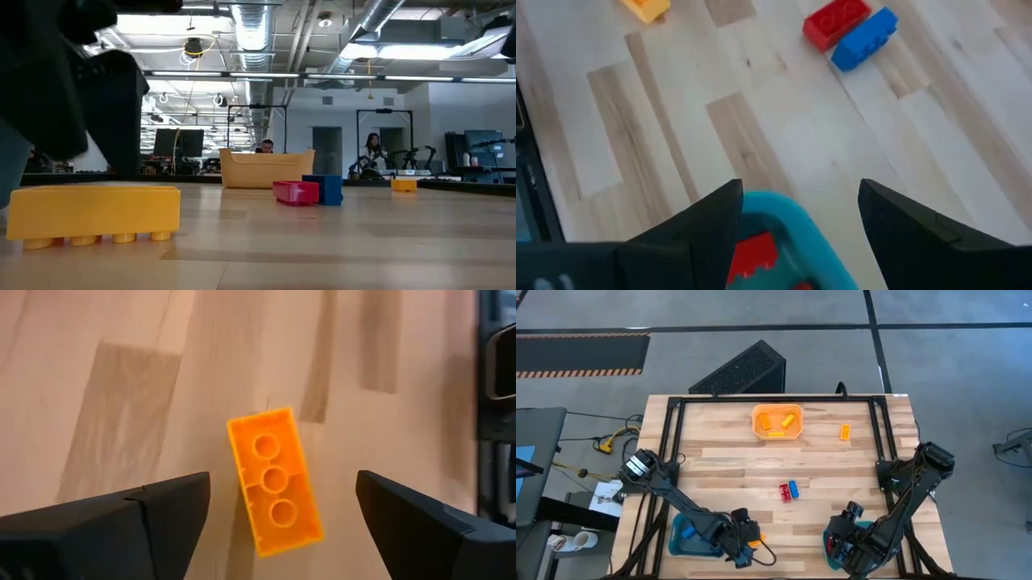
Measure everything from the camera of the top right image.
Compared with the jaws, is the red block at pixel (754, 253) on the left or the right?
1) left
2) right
1)
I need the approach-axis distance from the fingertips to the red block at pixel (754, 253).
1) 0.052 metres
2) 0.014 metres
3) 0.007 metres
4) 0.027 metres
1)
